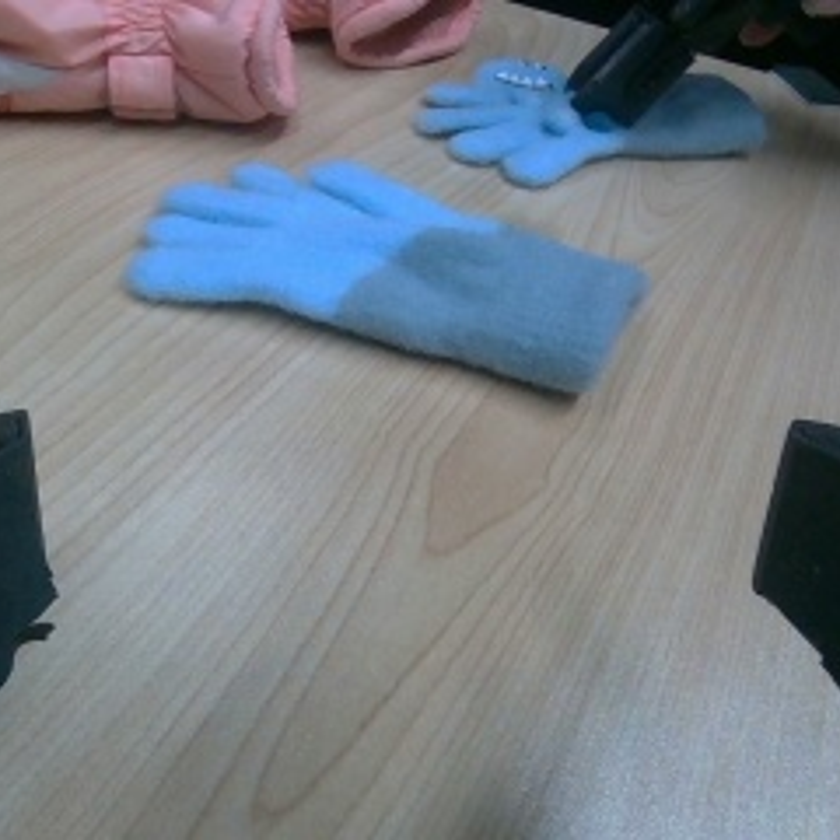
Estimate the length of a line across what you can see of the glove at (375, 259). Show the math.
True size ≈ 13.2 cm
Endpoints: (163, 212), (627, 315)
Apparent size = √((627 - 163)² + (315 - 212)²) = 475 px
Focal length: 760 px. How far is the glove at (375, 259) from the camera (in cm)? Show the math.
Distance from the camera = focal length · true size / apparent size = 760 · 13.2 / 475 = 21.1 cm
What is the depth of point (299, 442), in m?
0.169
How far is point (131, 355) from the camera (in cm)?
18.5
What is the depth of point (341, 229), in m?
0.215
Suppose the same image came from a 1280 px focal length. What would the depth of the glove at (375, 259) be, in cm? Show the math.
Distance from the camera = focal length · true size / apparent size = 1280 · 13.2 / 475 = 35.6 cm
